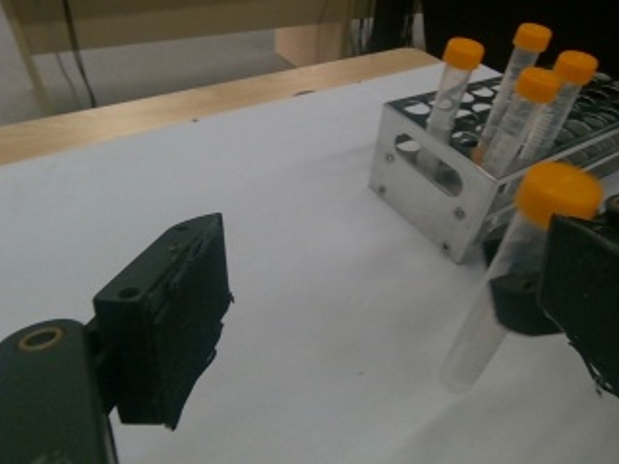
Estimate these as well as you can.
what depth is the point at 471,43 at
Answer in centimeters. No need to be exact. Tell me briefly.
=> 24 cm or so.
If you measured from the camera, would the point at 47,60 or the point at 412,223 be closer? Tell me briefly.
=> The point at 412,223, I think.
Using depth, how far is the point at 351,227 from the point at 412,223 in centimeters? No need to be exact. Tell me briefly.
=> About 5 cm, straight-line.
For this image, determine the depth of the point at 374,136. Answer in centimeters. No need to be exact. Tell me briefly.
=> Looks like 40 cm.
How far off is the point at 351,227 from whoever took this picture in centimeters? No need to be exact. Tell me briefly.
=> I'd say 30 cm.
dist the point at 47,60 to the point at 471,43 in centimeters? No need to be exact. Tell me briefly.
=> About 163 cm apart.
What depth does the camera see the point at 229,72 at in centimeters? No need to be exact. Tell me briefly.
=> Maybe 208 cm.
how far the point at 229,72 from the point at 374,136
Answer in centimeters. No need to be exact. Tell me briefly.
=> It comes to 187 cm.
